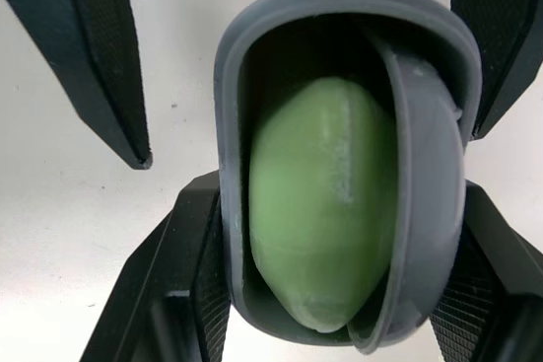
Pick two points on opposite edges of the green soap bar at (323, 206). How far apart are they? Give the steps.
True size: about 4.1 cm
Endpoints: (323, 79), (323, 331)
Size in the image = 331 - 79 = 252 px
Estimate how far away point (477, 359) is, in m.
0.063
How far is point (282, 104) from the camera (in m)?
0.061
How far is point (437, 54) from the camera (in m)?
0.065
